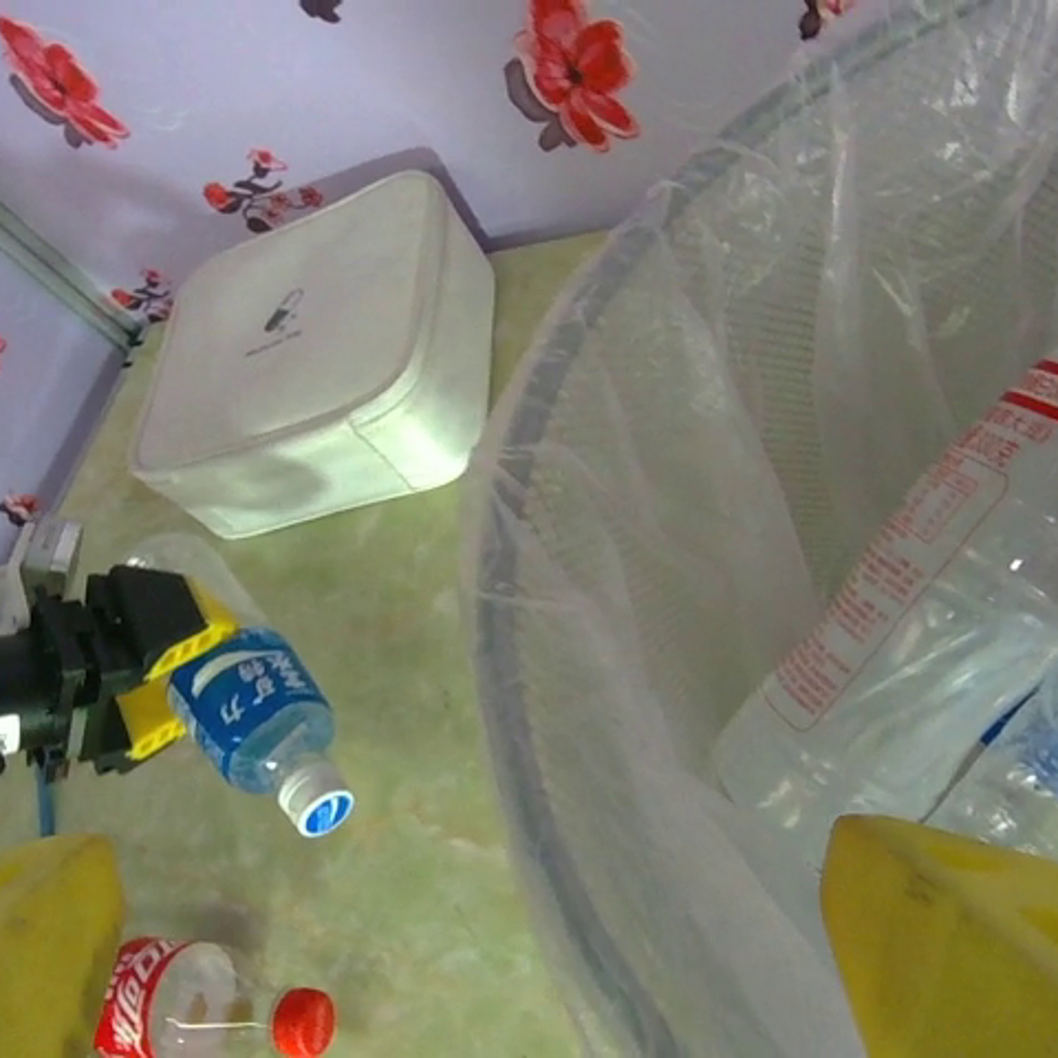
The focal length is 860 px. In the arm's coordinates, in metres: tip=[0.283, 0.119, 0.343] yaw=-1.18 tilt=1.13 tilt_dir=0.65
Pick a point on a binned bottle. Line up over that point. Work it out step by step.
Binned bottle: pixel (977, 554)
Where the gripper would land: (654, 955)
Gap right in the picture ≈ 0.075 m
Gap up in the picture ≈ 0.095 m
Picture right, in the arm's axes = (cos(yaw), sin(yaw)) = (cos(-1.18), sin(-1.18)) = (0.381, -0.925)
Picture up, in the arm's axes = (-sin(yaw), cos(yaw)) = (0.925, 0.381)
Move = gap right × picture right + gap up × picture up = 0.075 × (0.381, -0.925) + 0.095 × (0.925, 0.381) = (0.116, -0.033) m
New position = tip + move = (0.283, 0.119) + (0.116, -0.033) = (0.399, 0.086) m
Length of the move = √(0.116² + (-0.033)²) = 0.121 m
Already lined up (within 0.02 m)? 0.121 ≥ 0.02, so no
